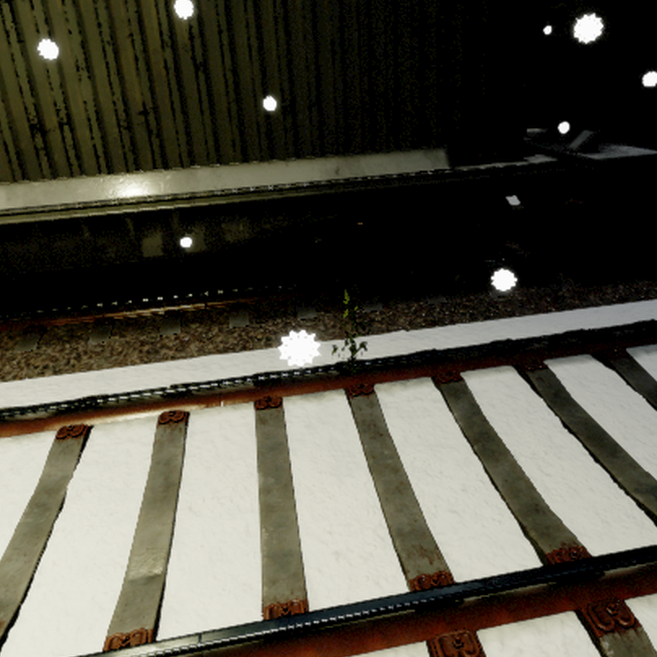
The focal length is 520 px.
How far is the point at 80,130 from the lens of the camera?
16.6ft

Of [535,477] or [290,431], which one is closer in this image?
[535,477]

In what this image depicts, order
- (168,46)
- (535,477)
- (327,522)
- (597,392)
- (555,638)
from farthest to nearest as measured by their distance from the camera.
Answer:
1. (168,46)
2. (597,392)
3. (535,477)
4. (327,522)
5. (555,638)

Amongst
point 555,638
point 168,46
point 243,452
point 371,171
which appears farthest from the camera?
point 371,171

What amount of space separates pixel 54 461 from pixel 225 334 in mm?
2249

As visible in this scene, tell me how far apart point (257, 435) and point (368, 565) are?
1.34 meters

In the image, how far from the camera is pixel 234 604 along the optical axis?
2.95 meters

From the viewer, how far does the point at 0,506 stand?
3.67 m

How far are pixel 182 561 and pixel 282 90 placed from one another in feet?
14.0

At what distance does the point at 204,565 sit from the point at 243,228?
11.5 ft

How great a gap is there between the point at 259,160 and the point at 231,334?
193cm

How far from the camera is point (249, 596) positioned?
2.99 meters

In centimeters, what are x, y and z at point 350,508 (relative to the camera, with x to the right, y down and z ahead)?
(14, 111, 346)

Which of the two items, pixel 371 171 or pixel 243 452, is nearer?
pixel 243 452

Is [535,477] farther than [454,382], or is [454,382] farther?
[454,382]

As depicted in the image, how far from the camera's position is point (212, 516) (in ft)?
11.5

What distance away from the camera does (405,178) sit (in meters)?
5.54

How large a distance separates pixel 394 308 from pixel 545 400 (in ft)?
7.35

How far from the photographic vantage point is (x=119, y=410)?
169 inches

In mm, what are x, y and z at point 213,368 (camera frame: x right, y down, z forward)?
(-1136, 364, 5231)

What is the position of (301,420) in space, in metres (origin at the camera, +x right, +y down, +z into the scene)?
(-0.21, 0.70, 4.25)

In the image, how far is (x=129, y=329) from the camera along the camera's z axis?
19.5 ft

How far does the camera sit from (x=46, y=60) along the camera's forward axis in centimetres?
470
